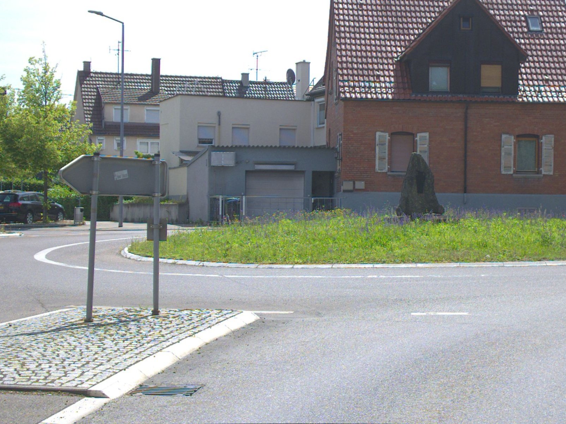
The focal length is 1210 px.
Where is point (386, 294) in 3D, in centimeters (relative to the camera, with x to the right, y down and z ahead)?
(144, 115, 1687)

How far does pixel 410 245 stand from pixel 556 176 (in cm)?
2363

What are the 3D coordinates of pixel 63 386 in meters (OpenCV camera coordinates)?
(-1.59, 1.26, 8.83)

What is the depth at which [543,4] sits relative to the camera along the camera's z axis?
49446 millimetres

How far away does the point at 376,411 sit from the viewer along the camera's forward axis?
315 inches

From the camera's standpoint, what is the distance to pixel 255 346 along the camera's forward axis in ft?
37.2

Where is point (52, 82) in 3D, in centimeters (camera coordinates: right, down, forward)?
(-996, -558, 5239)

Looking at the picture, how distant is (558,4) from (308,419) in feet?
145

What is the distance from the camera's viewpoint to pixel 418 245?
24117mm

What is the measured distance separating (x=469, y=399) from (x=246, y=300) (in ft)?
26.3

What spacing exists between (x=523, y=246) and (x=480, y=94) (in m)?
23.2

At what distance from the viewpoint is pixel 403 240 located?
24353 millimetres

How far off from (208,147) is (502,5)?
1599 centimetres

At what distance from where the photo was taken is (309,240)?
25.4 metres

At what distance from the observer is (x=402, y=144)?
4591 centimetres

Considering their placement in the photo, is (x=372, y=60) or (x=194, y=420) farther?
(x=372, y=60)

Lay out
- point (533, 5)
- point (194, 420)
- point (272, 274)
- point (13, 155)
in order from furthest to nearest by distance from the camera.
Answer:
point (13, 155), point (533, 5), point (272, 274), point (194, 420)

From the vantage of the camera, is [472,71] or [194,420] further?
[472,71]

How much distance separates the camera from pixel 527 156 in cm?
4609

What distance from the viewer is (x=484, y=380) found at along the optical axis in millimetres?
9367

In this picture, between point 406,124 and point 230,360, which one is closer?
point 230,360

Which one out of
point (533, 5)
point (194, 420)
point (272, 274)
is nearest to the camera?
point (194, 420)

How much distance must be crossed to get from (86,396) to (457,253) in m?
15.0
